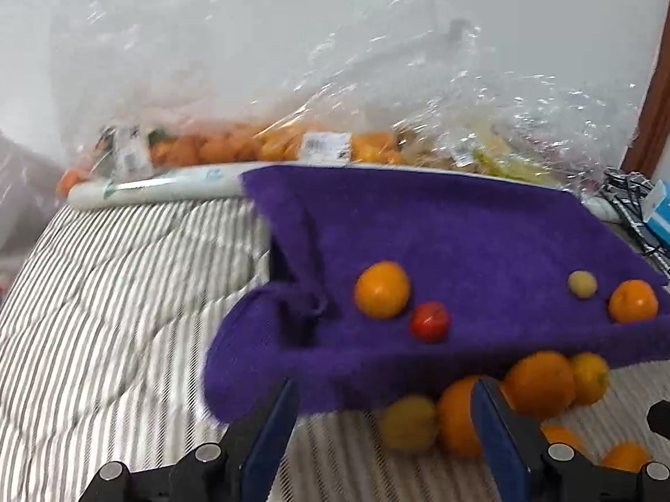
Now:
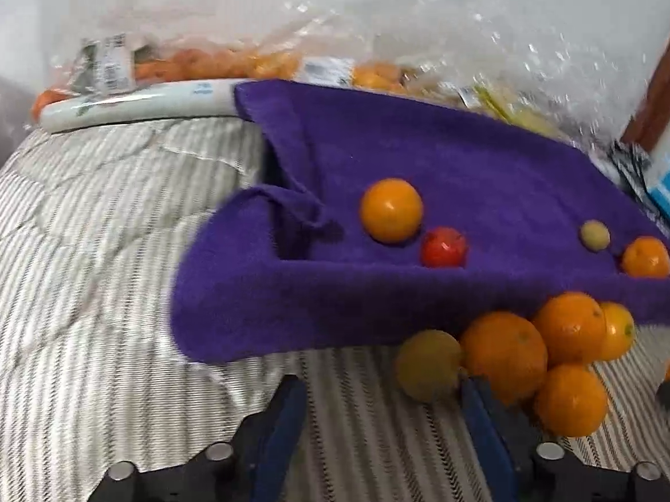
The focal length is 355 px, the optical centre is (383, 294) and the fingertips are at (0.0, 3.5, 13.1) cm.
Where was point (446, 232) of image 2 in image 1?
[433, 305]
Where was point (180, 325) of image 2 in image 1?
[212, 399]
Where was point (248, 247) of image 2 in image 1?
[259, 342]
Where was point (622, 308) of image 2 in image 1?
[597, 358]
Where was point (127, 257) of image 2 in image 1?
[164, 337]
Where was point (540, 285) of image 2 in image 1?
[519, 345]
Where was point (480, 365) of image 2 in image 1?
[455, 423]
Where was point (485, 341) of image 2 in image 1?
[459, 402]
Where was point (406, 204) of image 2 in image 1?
[395, 286]
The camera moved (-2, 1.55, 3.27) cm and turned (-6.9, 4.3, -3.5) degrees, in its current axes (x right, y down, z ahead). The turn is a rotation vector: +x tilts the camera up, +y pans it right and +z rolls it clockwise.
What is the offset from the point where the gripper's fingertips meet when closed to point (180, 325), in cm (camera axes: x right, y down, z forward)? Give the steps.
Same point in image 1: (212, 399)
Lens distortion: too large to triangulate
Depth ≈ 11.6 cm
Right of the camera ≈ -7.5 cm
Down from the camera ≈ 1.2 cm
From the fingertips = (right, down, depth) - fingertips = (-7.5, 1.2, 11.6) - (0.0, 3.5, 13.1) = (-7.5, -2.3, -1.5) cm
Between the fingers? no
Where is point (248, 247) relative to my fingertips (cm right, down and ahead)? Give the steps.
Same point in image 1: (259, 342)
Lens distortion: too large to triangulate
Depth ≈ 11.7 cm
Right of the camera ≈ -4.7 cm
Down from the camera ≈ -1.6 cm
From the fingertips = (right, down, depth) - fingertips = (-4.7, -1.6, 11.7) - (0.0, 3.5, 13.1) = (-4.7, -5.1, -1.4) cm
Between the fingers? no
